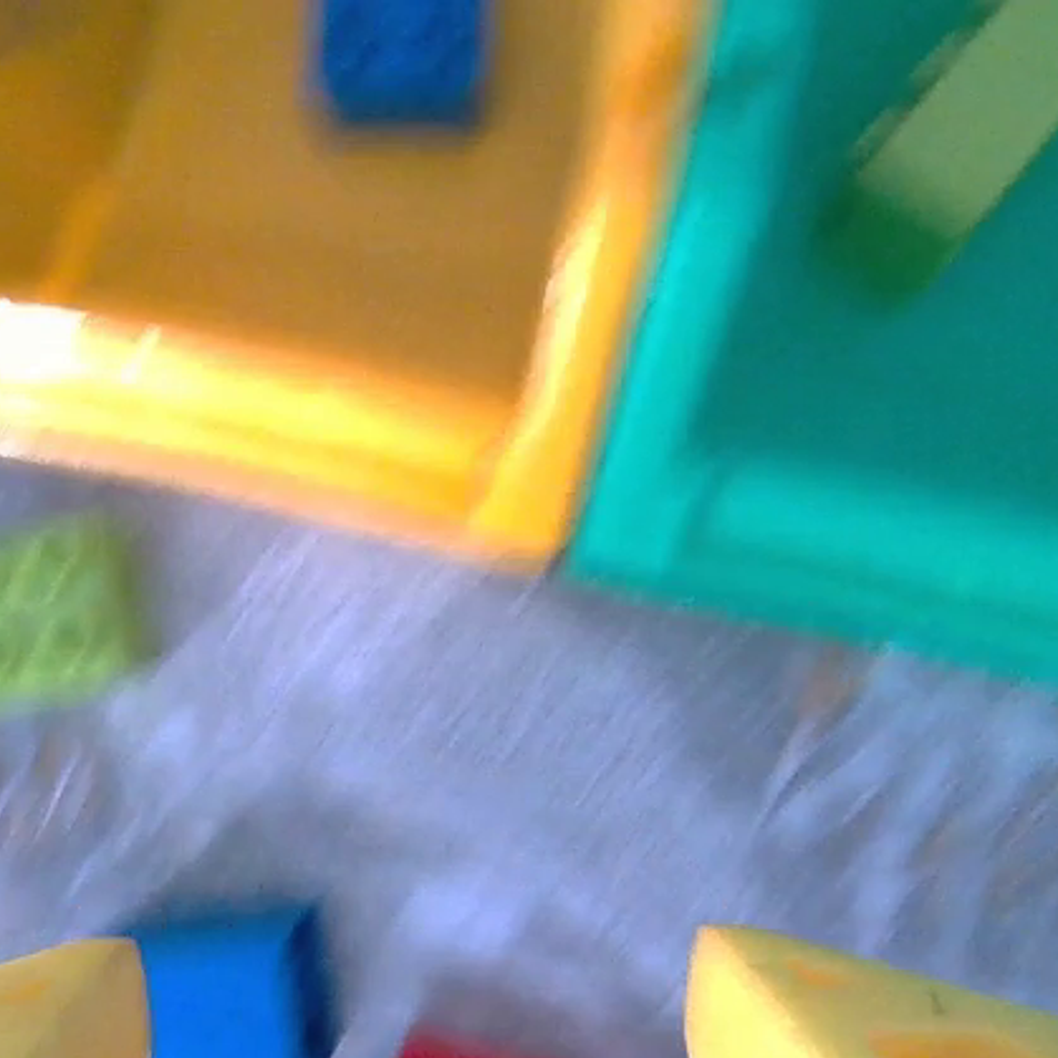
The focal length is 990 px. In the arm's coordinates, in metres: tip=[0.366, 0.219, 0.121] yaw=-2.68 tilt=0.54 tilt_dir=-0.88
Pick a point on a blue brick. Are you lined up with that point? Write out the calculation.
Blue brick: at (400, 61)
Where the gripper would land: (487, 825)
Gap right in the picture ~ -0.010 m
Gap up in the picture ~ 0.141 m
Picture right, in the arm's axes = (cos(yaw), sin(yaw)) = (cos(-2.68), sin(-2.68)) = (-0.895, -0.445)
Picture up, in the arm's axes = (-sin(yaw), cos(yaw)) = (0.445, -0.895)
Move = gap right * picture right + gap up * picture up = -0.010 * (-0.895, -0.445) + 0.141 * (0.445, -0.895) = (0.072, -0.122) m
New position = tip + move = (0.366, 0.219) + (0.072, -0.122) = (0.438, 0.097) m
Distance to move = sqrt(0.072**2 + (-0.122)**2) = 0.142 m
Lined up (within 0.02 m)? 0.142 >= 0.02, so no
